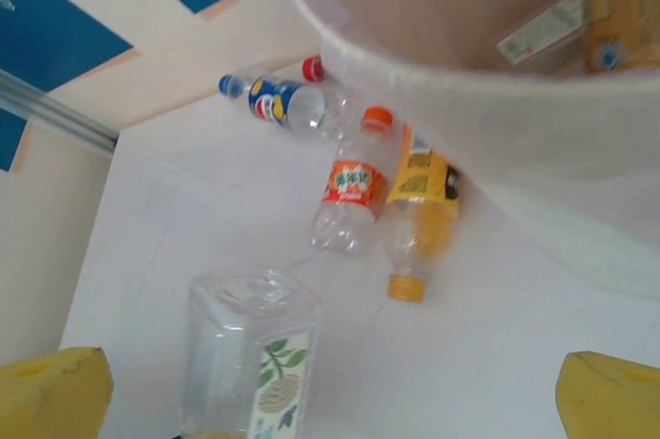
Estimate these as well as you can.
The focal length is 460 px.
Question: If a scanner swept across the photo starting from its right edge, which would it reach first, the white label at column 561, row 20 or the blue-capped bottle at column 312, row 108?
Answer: the white label

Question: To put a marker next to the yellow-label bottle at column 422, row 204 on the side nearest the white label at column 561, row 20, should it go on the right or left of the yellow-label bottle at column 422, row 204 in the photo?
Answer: right

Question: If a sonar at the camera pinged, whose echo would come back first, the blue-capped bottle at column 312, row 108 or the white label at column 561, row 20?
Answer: the white label

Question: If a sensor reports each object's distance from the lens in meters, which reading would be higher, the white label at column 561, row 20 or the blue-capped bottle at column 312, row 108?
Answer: the blue-capped bottle

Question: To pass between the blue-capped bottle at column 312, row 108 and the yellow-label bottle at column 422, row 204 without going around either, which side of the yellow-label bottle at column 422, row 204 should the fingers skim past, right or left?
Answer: left

